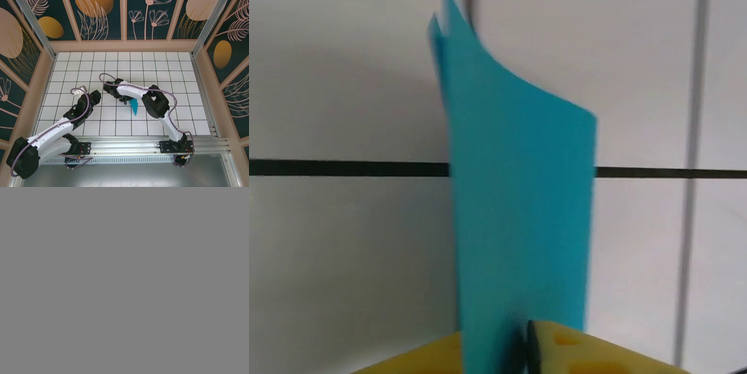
please estimate depth for the surface at (288, 113)
[A] 20 centimeters
[B] 9 centimeters
Answer: B
Length of the straight line joining the surface at (652, 194) and the surface at (707, 292)?
[A] 6 centimeters
[B] 11 centimeters
Answer: A
Can you tell if the surface at (414, 228) is more than 27 centimeters away from the camera?
[A] No
[B] Yes
Answer: A
Camera distance of the surface at (652, 194)?
[A] 15 centimeters
[B] 26 centimeters
Answer: A
How far from the camera would you say the surface at (313, 209) is?
[A] 70 centimeters
[B] 36 centimeters
[C] 10 centimeters
[D] 19 centimeters
Answer: C
